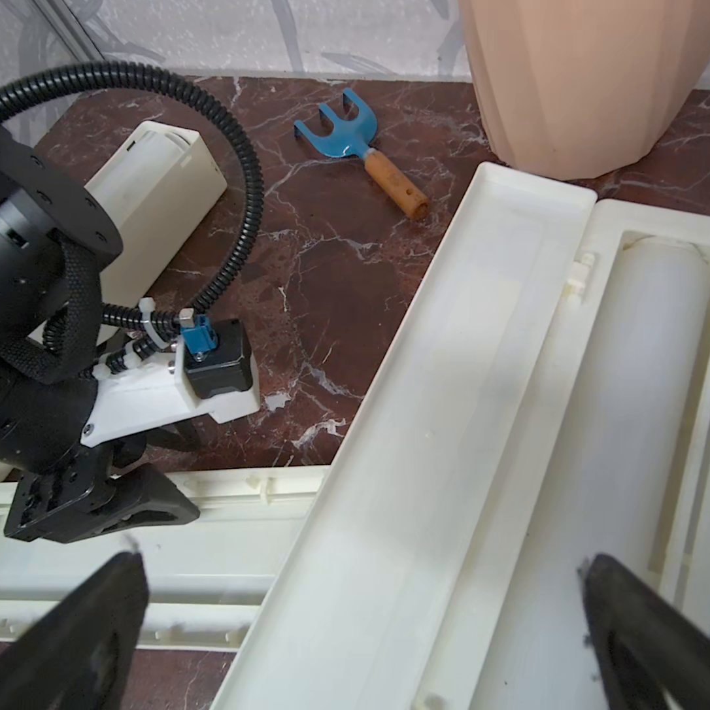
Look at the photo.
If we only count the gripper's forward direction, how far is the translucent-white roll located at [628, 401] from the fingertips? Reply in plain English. Measured along the approach axis, the fingertips are short of the translucent-white roll located at [628, 401] by 4.9 inches.
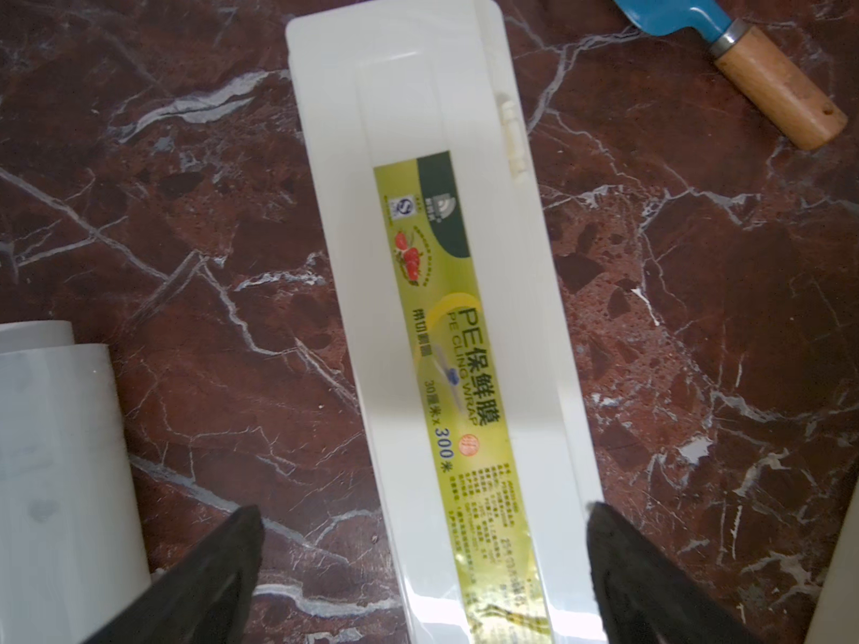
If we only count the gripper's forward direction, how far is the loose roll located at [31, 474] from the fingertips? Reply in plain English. Measured along the approach axis, the fingertips are short of the loose roll located at [31, 474] by 2.2 inches.
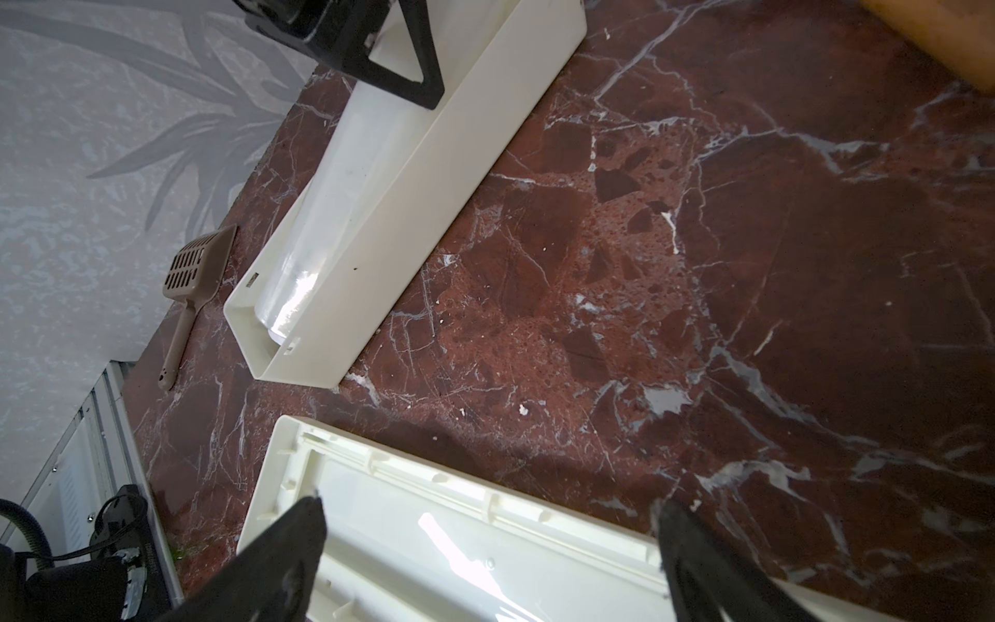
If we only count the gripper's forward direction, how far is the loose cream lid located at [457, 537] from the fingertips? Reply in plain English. Measured along the approach axis, the fingertips are short of the loose cream lid located at [457, 537] by 2.6 inches.
